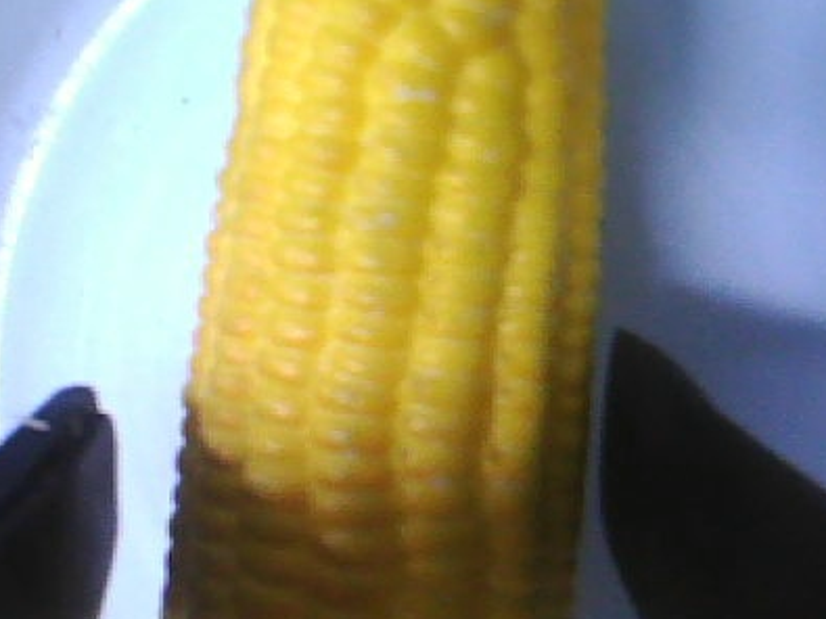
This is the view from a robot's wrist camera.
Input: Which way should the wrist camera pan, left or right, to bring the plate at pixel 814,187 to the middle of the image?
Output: right
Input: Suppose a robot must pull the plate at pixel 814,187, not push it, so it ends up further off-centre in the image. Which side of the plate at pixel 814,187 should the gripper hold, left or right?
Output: right
